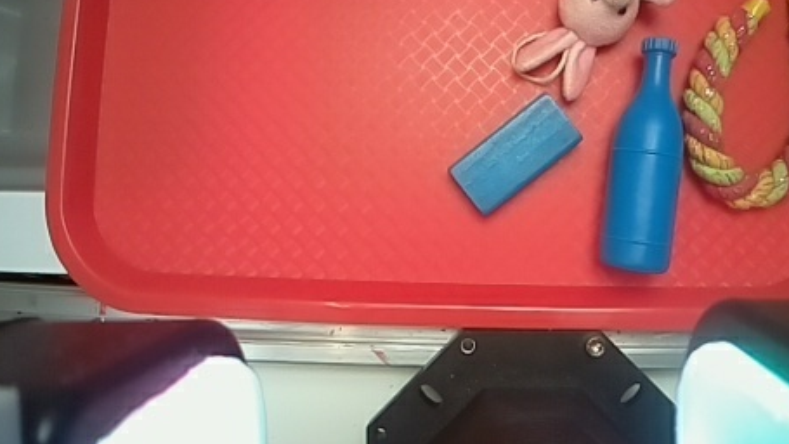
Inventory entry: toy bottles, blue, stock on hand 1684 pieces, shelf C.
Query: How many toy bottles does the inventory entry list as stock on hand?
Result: The entry lists 1684 pieces on hand.
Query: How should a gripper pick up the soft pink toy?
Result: Close gently around its body and avoid snagging the thin string loop.
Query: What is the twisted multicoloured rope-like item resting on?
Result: It is resting on the red tray.
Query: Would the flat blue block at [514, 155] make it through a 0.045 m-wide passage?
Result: yes
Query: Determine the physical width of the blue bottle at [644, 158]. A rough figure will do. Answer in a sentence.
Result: The blue bottle at [644, 158] has a width of 0.03 m.
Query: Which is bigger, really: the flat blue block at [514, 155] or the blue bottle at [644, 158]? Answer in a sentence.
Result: Out of the flat blue block at [514, 155] and the blue bottle at [644, 158], the one that is bigger in person is the blue bottle.
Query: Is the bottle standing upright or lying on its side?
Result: The bottle is lying on its side.
